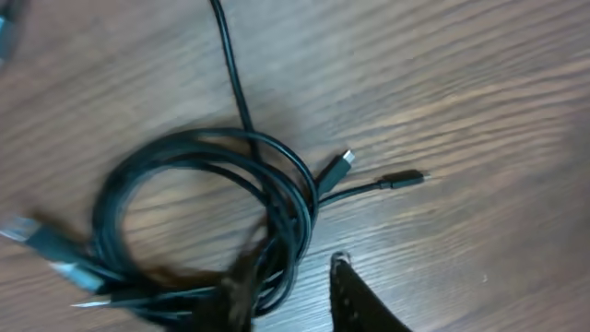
The actual distance between the point at (x=212, y=39) and the point at (x=197, y=27) is close to 10 mm.
The depth at the point at (x=56, y=61) is 167 mm.
The estimated distance from the point at (x=515, y=123) to the point at (x=56, y=61) is 291 mm.
The point at (x=84, y=70) sits 170 mm from the camera.
From the point at (x=84, y=70) to the point at (x=237, y=103) it is 88 mm.
